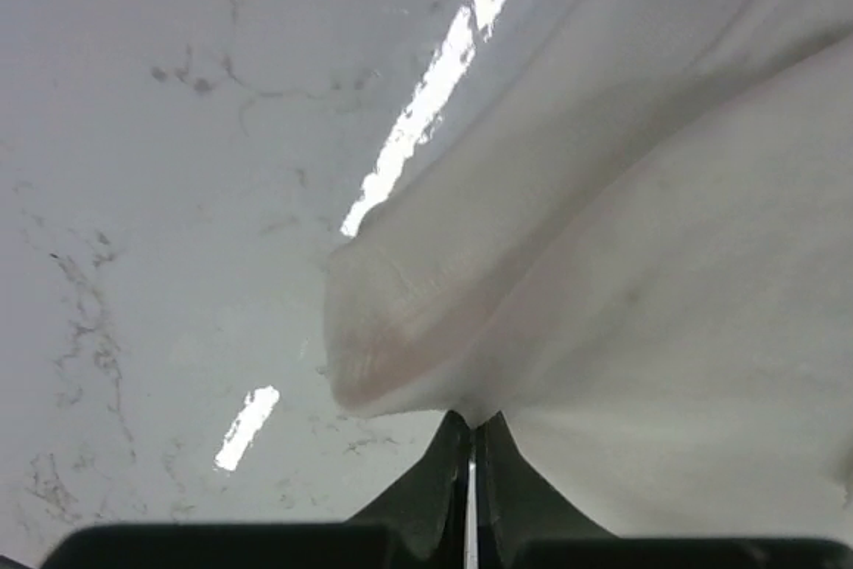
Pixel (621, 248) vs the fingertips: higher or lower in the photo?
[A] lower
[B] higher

B

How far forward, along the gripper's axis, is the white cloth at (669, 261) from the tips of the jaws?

1.9 centimetres

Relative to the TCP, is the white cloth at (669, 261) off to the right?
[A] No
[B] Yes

B

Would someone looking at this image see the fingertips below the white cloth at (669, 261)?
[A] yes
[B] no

A

